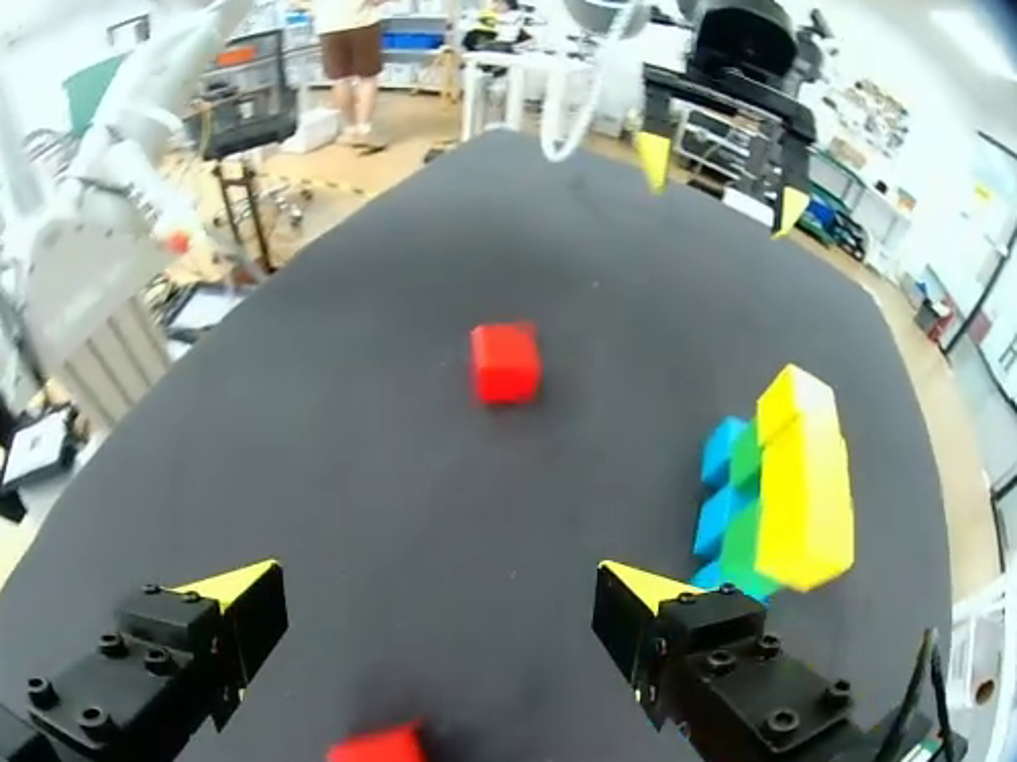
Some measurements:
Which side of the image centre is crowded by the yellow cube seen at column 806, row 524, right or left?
right
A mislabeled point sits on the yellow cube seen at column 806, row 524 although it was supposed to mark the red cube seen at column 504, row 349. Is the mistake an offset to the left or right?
right
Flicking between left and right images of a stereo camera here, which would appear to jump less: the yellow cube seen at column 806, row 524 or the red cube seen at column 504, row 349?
the red cube
